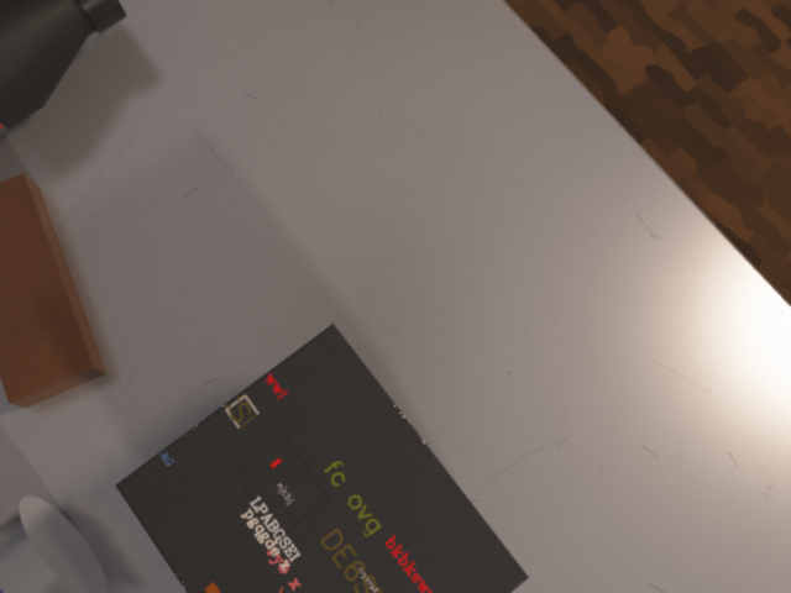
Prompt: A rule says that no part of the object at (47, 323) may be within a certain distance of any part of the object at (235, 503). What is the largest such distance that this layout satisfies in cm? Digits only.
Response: 5.1

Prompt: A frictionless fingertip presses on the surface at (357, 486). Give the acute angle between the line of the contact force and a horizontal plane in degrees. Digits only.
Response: 90

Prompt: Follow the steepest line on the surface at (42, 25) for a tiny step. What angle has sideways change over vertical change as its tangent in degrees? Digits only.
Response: 45

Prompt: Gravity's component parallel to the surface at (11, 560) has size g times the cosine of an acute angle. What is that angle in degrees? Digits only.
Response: 82

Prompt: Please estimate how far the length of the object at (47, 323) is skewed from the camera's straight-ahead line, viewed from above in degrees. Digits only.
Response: 24

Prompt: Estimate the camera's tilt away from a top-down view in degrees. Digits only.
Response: 14

